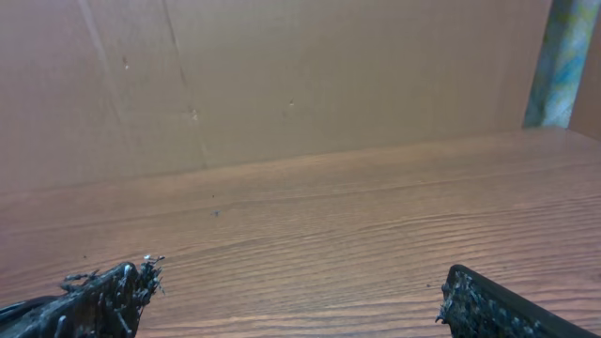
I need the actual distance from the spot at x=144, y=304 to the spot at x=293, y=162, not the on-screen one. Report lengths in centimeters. 52.4 cm.
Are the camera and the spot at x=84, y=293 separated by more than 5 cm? Yep.
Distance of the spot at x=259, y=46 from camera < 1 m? Yep.
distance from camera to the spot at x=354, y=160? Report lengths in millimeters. 588 mm.
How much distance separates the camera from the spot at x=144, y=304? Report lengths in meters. 0.094 m.
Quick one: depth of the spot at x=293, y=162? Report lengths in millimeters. 614 mm.
